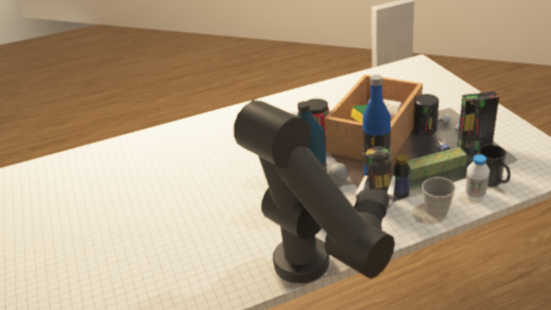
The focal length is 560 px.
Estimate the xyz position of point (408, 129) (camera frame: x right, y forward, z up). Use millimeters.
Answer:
(409, 1716, 80)

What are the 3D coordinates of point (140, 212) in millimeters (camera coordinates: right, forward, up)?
(-365, 1568, -159)

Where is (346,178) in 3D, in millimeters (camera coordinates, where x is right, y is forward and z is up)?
(195, 1549, -65)

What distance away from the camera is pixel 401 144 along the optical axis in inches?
66.23

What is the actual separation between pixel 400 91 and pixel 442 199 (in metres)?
0.541

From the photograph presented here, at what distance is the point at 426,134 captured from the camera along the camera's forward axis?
1.717 metres

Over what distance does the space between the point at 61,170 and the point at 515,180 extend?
1.338 m

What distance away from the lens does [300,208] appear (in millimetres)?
1162

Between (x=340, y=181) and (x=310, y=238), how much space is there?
1.198 feet

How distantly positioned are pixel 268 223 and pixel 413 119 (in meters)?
0.603

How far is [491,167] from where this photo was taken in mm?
1444

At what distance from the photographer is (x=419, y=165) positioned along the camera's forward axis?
5.028 ft

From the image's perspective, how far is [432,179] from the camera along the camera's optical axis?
142.1 cm

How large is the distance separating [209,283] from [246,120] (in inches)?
17.51

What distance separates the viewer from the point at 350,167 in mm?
1628

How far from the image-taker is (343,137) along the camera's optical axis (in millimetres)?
1643

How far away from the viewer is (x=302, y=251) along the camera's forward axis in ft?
4.108

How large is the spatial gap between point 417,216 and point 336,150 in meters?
0.365
